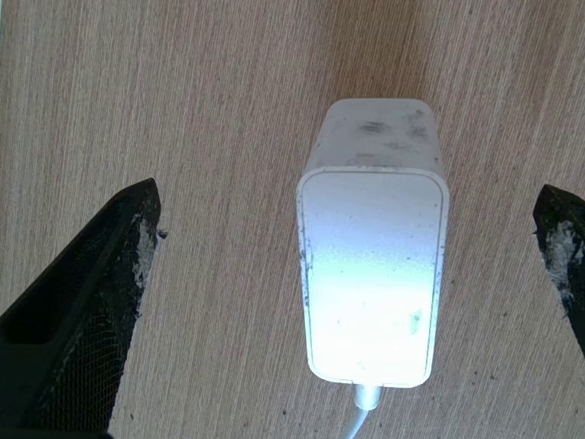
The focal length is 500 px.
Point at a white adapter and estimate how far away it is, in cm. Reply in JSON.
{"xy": [372, 195], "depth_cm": 9.4}
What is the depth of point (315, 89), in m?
0.14
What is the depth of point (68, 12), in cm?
15.2
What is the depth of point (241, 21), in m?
0.14
